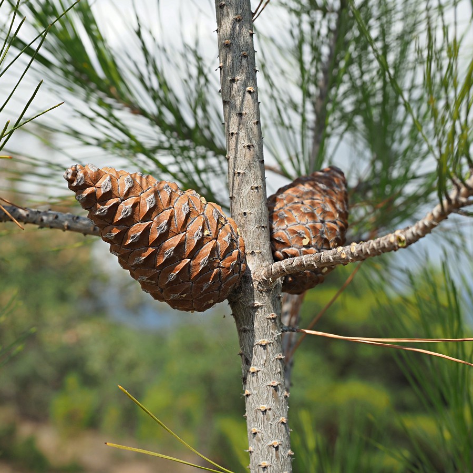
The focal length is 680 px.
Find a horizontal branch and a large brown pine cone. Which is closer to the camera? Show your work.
Horizontal branch: at (398, 235), depth ≈ 34.6 cm
Large brown pine cone: at (163, 235), depth ≈ 38.3 cm
Comparison: 34.6 < 38.3
Answer: horizontal branch
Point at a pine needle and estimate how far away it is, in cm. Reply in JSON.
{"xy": [421, 340], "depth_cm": 36.4}
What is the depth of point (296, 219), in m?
0.44
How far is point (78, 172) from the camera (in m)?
0.36
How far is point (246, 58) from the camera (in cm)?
42.9
